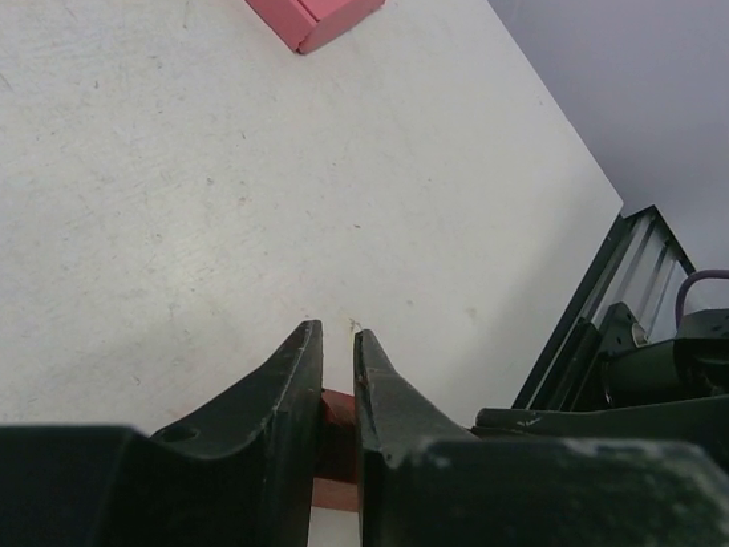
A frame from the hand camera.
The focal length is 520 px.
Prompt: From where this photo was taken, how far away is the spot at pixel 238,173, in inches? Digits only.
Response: 10.3

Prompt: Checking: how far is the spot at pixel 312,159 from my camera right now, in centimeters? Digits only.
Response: 29.8

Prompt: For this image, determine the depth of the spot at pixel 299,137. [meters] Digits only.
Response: 0.299

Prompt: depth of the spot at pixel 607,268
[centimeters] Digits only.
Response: 49.3

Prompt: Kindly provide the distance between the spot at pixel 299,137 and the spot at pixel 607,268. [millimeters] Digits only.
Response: 337

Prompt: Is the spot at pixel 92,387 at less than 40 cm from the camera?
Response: yes

